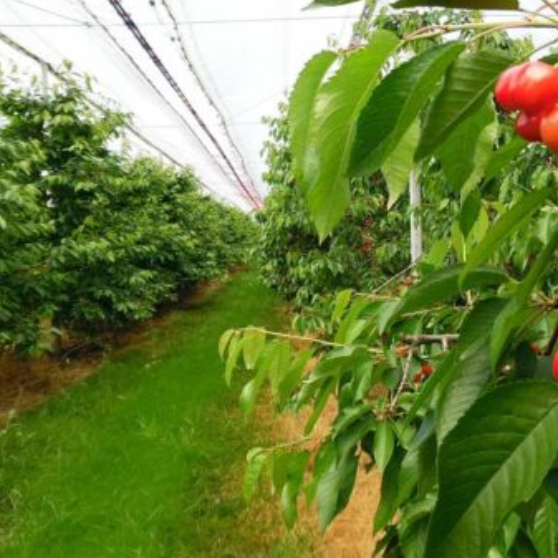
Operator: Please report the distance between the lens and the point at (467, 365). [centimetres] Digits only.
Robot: 36.8
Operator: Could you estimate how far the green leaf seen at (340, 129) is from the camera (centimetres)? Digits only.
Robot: 31.8
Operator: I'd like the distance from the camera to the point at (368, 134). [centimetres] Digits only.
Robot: 29.0
